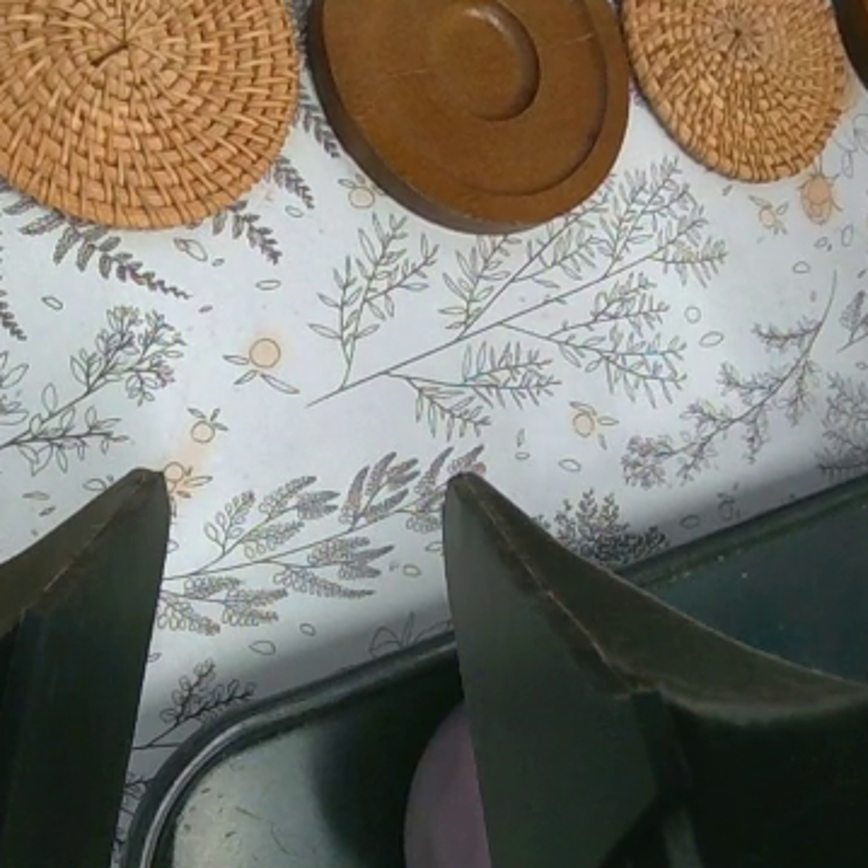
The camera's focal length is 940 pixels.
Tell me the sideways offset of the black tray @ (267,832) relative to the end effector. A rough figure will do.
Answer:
Left: 1 centimeter
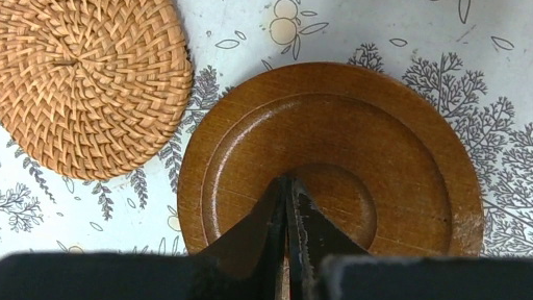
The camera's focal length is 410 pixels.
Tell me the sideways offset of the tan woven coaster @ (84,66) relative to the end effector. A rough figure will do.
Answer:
Left: 8 centimeters
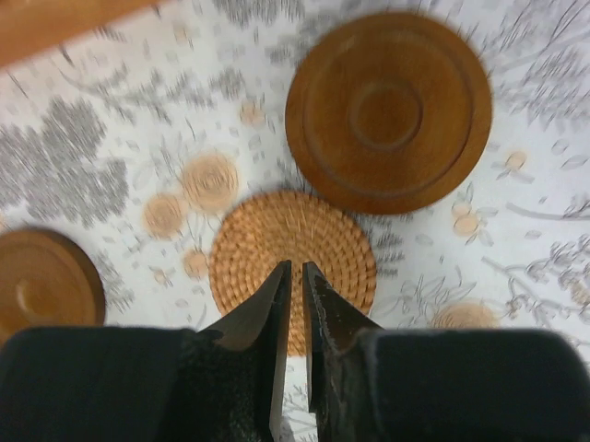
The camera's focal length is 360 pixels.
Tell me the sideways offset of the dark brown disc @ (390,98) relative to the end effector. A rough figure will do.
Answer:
Right: 5 centimeters
